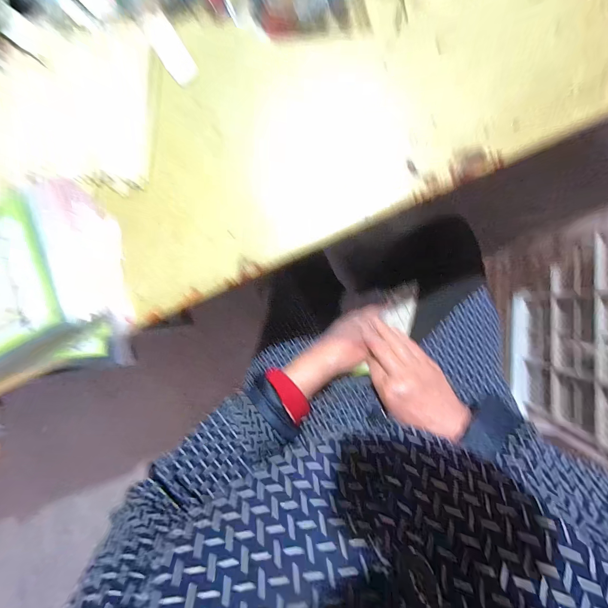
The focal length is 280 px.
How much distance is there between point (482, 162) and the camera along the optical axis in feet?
0.801

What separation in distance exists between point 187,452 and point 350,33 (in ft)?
1.432

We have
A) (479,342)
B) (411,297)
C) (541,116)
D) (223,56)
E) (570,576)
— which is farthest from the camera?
(411,297)

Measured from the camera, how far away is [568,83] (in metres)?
0.233

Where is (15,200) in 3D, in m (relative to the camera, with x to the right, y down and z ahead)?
(-0.302, -0.108, 0.293)

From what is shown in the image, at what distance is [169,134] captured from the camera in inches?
11.71

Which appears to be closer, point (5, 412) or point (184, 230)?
point (184, 230)

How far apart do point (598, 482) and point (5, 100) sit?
2.323 ft

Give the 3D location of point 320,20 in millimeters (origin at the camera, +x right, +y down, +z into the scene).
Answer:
(15, -259, 264)

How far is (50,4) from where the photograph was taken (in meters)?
0.307

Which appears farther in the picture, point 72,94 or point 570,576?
point 72,94

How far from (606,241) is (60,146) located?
28.11 inches

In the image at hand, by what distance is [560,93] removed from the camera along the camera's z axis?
233 mm

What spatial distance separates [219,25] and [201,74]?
49 mm

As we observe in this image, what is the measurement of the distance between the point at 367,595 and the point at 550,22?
1.376 feet

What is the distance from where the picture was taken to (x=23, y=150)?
1.021 feet

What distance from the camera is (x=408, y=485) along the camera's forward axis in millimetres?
163

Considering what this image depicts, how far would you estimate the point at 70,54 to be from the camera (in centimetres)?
31.8

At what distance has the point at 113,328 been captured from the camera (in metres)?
0.289

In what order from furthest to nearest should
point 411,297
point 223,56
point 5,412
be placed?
point 5,412, point 411,297, point 223,56

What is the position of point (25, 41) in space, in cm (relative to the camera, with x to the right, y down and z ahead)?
(-30.4, -28.5, 30.8)

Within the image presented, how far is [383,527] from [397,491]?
20 millimetres

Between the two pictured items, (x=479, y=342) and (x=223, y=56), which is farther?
(x=479, y=342)
